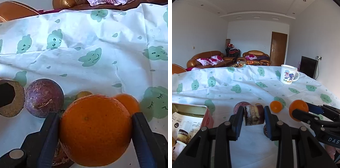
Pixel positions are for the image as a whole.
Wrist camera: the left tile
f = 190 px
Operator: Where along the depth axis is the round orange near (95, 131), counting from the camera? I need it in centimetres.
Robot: about 10.1 centimetres
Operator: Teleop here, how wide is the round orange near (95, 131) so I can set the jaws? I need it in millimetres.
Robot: about 41 millimetres
